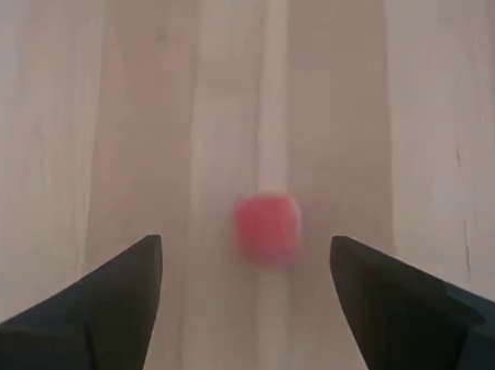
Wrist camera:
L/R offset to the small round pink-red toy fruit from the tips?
1.6 centimeters right.
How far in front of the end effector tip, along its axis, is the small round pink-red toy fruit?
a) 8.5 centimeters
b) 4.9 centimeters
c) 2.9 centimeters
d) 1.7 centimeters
b) 4.9 centimeters
